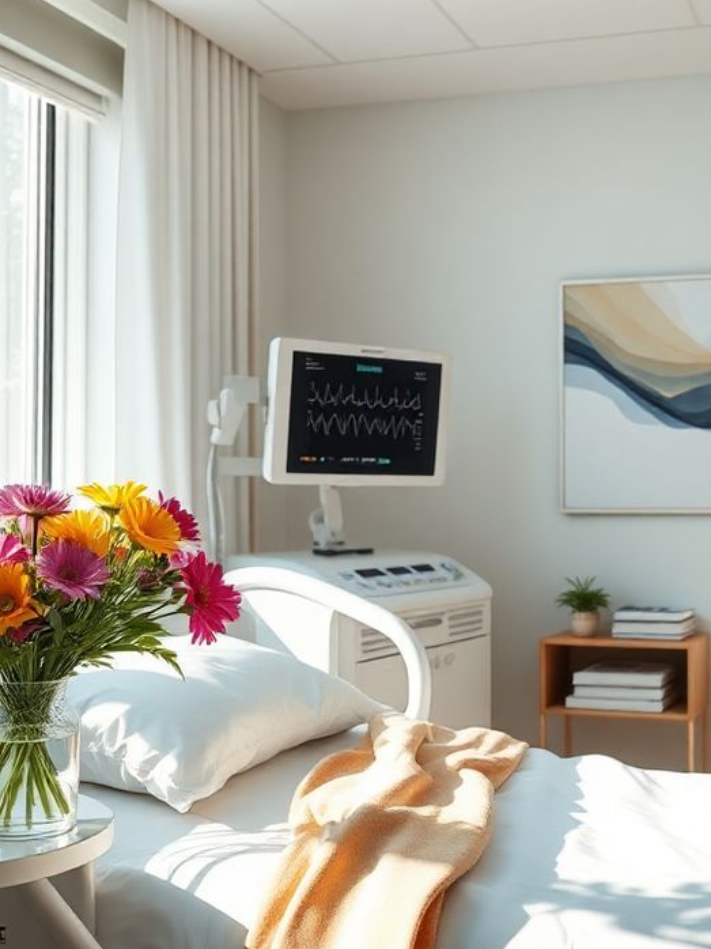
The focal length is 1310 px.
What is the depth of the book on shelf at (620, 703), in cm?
373.2
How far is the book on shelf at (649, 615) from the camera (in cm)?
380.9
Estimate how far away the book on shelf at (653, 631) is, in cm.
377.7
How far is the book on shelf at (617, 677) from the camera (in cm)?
375.6
